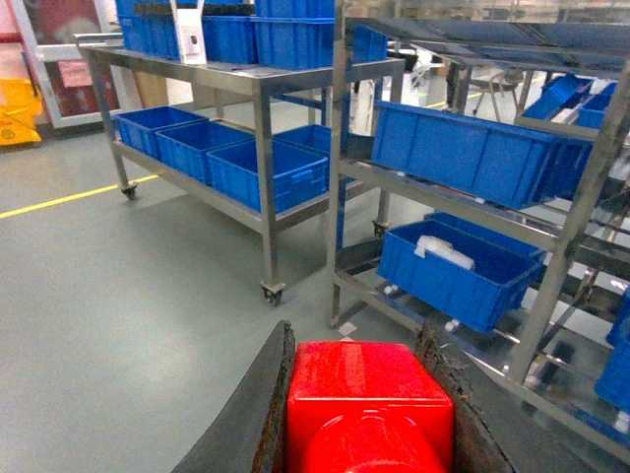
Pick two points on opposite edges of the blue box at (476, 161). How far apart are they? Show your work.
Real size ≈ 17.4 cm
Endpoints: (470, 193), (485, 120)
Apparent size = √((485 - 470)² + (193 - 120)²) = 75 px
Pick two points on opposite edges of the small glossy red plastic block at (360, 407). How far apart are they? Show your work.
Real size ≈ 3.0 cm
Endpoints: (288, 407), (453, 407)
Apparent size = 453 - 288 = 165 px
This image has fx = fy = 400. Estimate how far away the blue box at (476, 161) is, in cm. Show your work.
Distance = focal length × real size / apparent size = 400 × 17.4 / 75 = 92.8 cm
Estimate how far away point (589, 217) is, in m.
0.767
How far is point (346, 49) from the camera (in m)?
1.030
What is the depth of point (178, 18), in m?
1.525
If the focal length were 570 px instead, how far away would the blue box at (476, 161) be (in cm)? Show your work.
Distance = focal length × real size / apparent size = 570 × 17.4 / 75 = 132.2 cm
